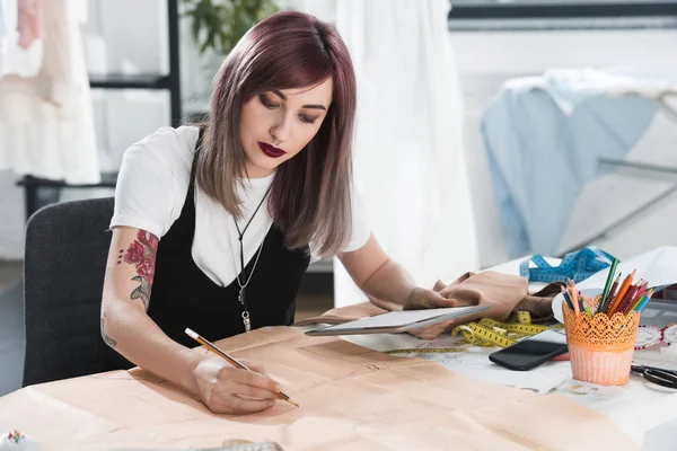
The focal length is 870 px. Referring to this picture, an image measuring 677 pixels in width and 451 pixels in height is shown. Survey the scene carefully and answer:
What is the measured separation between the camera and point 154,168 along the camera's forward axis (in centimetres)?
155

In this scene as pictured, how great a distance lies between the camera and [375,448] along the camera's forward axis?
1.00 metres

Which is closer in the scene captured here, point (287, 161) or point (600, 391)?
point (600, 391)

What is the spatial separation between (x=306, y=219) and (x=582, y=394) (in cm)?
70

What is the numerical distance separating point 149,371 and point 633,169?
2980 mm

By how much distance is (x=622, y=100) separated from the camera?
3604mm

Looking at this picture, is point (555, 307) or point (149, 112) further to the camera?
point (149, 112)

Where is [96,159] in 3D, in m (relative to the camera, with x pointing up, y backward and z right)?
(0.27, -3.48, -0.97)

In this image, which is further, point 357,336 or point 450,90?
point 450,90

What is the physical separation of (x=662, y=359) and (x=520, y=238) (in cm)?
252

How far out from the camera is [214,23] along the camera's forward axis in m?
3.98

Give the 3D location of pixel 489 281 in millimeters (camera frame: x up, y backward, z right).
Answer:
(-103, -1602, 279)

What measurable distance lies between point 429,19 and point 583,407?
2370mm

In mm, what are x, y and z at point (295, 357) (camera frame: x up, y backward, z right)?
(-203, -1328, -67)

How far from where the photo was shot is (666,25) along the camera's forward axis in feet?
13.1

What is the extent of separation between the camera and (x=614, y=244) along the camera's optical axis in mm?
3984

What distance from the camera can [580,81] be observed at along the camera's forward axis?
3.71 meters

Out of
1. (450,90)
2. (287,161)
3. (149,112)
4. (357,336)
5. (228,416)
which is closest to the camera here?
(228,416)

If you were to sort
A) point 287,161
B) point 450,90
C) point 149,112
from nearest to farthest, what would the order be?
1. point 287,161
2. point 450,90
3. point 149,112

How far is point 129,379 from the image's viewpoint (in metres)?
1.25

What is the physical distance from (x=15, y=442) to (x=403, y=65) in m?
2.54

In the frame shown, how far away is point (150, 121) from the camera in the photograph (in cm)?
390

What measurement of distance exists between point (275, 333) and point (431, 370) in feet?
1.00
